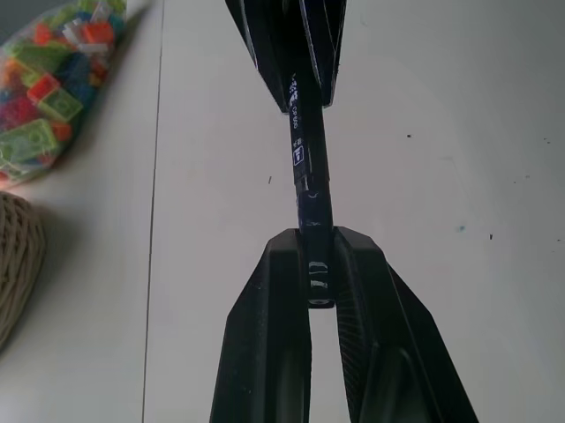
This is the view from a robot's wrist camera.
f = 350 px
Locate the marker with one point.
(305, 168)
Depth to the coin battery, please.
This image doesn't seem to have a coin battery in it.
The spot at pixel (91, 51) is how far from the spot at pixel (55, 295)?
10.9 inches
